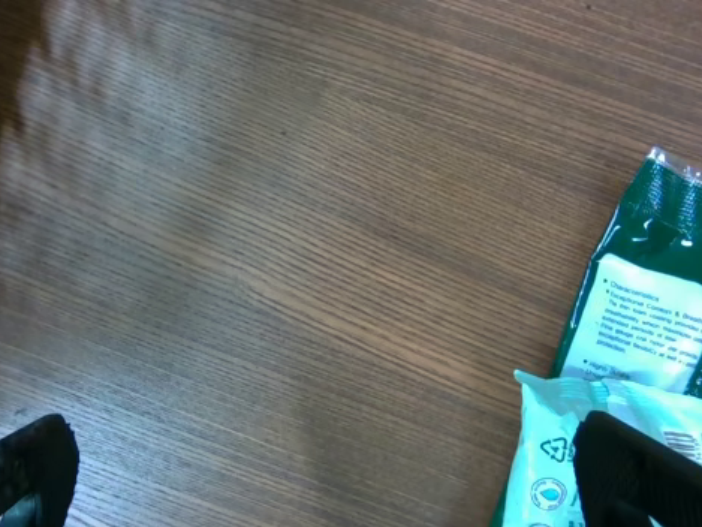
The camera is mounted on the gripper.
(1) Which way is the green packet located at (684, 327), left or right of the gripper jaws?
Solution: right
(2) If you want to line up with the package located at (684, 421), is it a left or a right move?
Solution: right
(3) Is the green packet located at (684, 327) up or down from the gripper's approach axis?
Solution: down
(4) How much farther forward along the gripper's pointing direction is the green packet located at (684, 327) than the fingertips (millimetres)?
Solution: 98
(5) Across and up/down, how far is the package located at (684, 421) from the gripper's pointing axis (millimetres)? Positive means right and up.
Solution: [137, -61]
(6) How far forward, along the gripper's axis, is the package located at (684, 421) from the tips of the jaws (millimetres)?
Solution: 70
